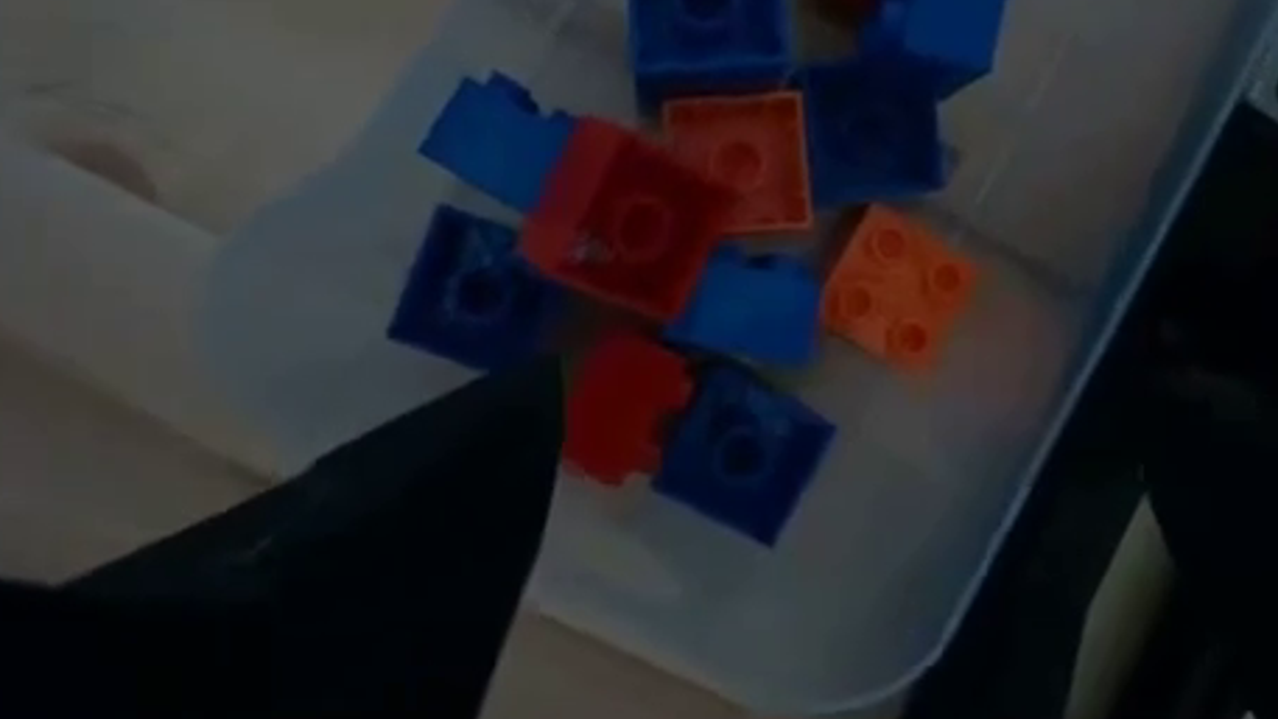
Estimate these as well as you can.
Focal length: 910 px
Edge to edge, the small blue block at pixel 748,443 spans 34mm.
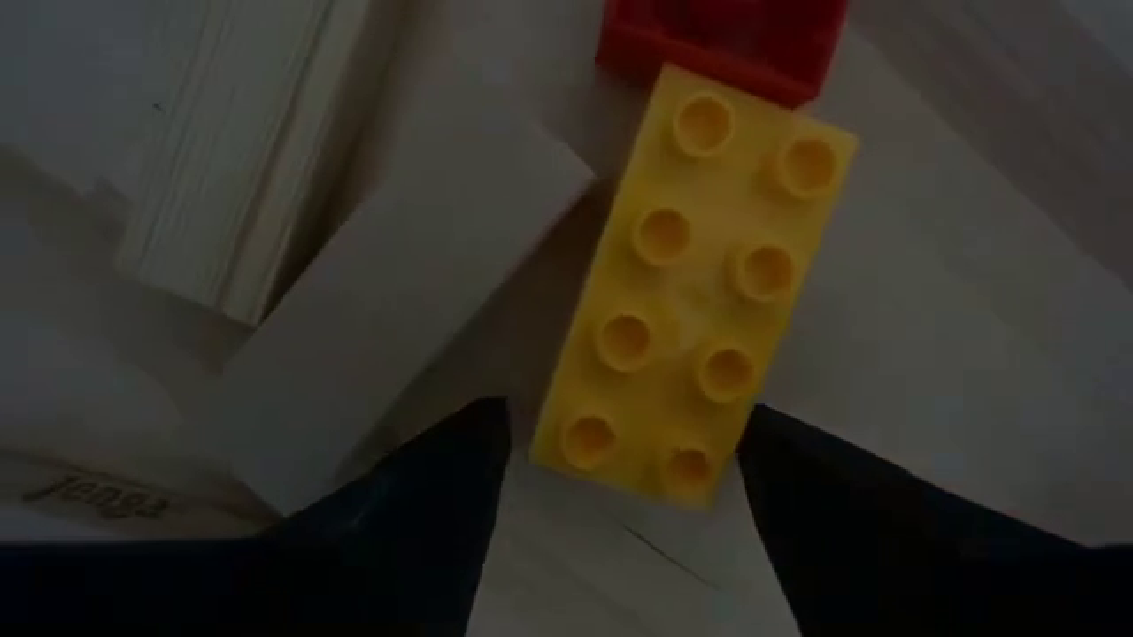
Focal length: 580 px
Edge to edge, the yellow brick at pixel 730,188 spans 29mm.
